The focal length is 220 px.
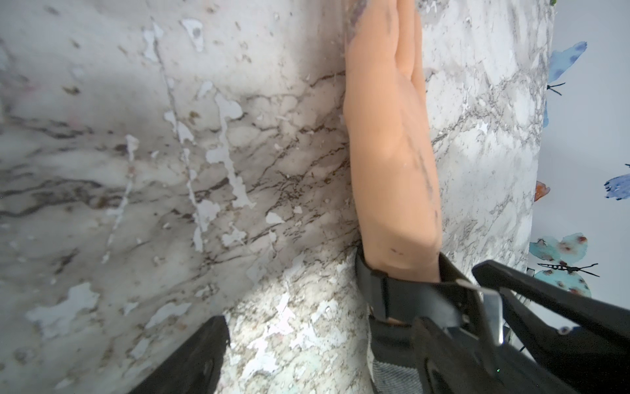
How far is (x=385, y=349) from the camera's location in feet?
0.43

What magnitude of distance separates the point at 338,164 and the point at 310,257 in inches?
2.05

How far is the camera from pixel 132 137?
73 millimetres

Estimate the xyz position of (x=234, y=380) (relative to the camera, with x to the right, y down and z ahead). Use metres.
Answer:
(-0.040, 0.080, 0.105)

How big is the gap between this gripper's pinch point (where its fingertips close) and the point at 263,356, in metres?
0.04

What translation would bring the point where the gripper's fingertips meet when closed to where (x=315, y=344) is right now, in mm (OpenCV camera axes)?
(-1, 31, 39)

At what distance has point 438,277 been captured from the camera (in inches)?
5.00

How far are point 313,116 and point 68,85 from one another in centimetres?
8.7

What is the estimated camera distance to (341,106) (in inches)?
4.89

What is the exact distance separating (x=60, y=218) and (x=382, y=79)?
0.12 meters

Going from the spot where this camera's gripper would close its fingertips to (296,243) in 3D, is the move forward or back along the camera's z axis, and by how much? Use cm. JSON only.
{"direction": "forward", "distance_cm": 2.1}

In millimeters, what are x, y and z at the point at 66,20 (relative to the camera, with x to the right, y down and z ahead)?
(-71, -47, 62)

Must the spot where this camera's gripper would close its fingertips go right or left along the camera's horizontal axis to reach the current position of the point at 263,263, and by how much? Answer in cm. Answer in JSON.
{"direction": "left", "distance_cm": 2.6}

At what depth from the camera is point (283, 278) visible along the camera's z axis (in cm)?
11.4

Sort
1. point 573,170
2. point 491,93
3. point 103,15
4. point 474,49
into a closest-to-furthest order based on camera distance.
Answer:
point 103,15 → point 474,49 → point 491,93 → point 573,170

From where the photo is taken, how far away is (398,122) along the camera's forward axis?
98 millimetres

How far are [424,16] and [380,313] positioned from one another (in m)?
0.19

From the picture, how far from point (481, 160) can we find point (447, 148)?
0.287 ft

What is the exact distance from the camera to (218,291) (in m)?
0.10

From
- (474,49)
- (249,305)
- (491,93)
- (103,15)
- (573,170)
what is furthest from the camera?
(573,170)

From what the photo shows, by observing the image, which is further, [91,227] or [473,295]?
[473,295]

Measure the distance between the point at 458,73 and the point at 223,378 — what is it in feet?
0.89

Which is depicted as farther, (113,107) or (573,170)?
(573,170)

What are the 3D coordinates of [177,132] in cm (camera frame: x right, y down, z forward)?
(-5.1, -2.3, 8.0)

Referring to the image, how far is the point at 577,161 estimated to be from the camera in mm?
439

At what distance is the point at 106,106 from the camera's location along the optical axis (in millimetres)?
69

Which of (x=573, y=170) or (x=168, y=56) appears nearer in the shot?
(x=168, y=56)
